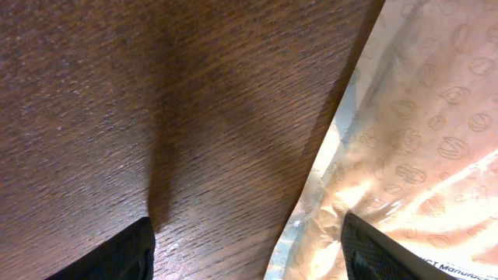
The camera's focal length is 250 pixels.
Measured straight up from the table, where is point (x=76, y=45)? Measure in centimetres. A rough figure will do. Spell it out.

zero centimetres

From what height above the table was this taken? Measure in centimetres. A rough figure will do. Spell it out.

eight centimetres

